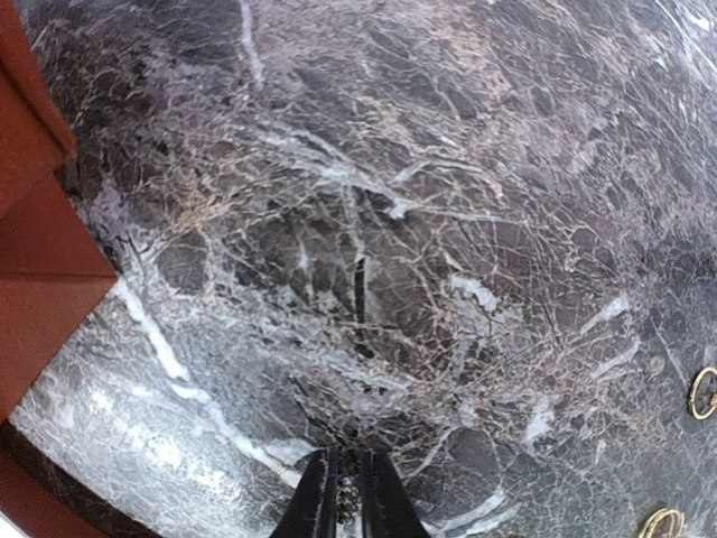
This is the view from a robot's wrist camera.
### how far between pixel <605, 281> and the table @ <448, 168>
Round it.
That's roughly 6 cm.

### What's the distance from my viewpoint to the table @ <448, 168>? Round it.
I'd say 10 cm.

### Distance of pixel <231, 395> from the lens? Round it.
I'd estimate 10 cm.

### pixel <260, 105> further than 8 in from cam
no

